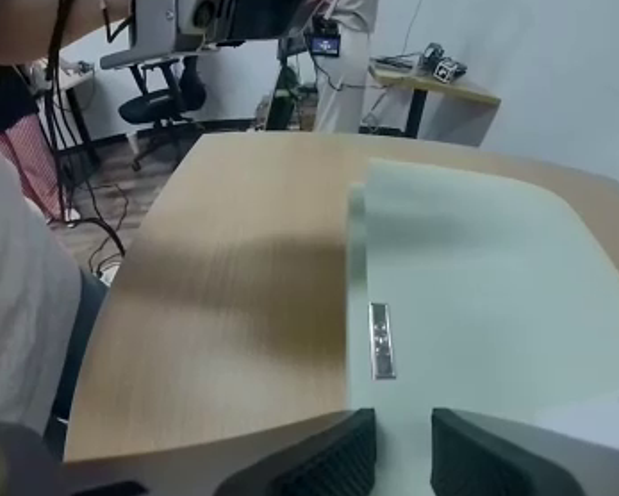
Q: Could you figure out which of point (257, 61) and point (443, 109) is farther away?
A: Point (257, 61) is further away.
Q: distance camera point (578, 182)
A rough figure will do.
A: The depth is 39 cm.
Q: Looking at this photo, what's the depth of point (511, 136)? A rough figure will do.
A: Close to 98 cm.
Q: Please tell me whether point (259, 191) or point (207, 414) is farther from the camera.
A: Probably point (259, 191).
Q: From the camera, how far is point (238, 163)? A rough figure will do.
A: Maybe 39 cm.
